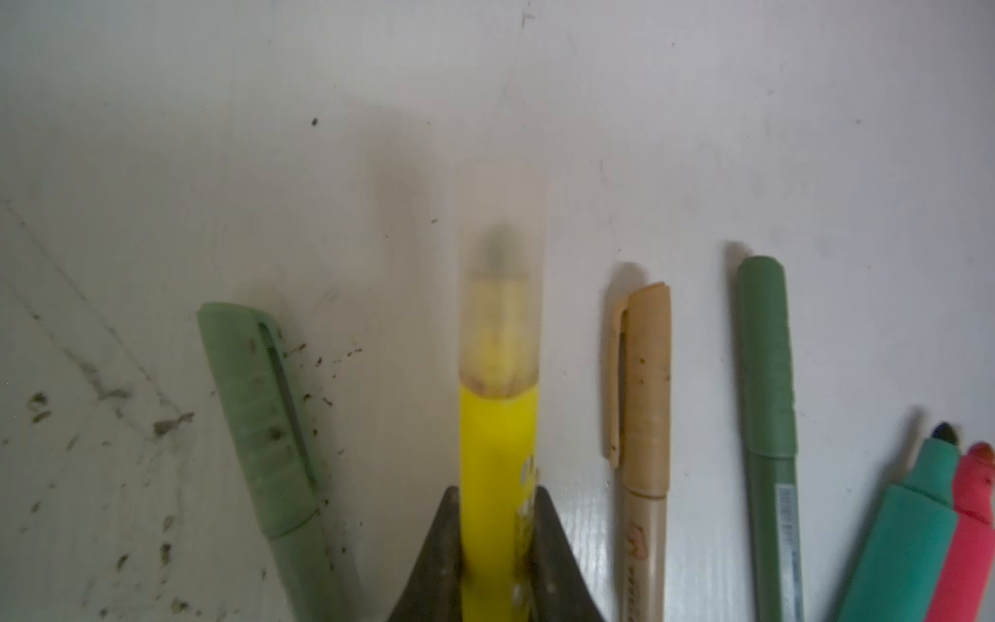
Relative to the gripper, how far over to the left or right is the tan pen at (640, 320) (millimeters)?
right by 43 millimeters

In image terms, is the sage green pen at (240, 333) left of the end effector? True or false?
true

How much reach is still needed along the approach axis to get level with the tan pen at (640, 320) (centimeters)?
2.9 centimeters

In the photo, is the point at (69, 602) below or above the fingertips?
below

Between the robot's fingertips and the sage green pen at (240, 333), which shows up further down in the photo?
the robot's fingertips

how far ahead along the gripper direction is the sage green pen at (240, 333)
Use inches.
0.6 inches

